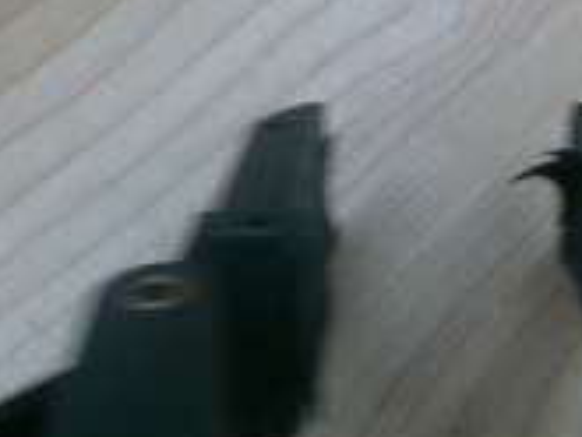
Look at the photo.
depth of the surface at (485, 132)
About 118 millimeters
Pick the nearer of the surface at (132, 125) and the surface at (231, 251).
The surface at (231, 251)
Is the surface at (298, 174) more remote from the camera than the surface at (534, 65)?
No
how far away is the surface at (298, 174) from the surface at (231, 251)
About 14 millimeters
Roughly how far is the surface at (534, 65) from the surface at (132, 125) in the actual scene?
About 66 millimeters
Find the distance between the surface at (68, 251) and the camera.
About 120 millimeters
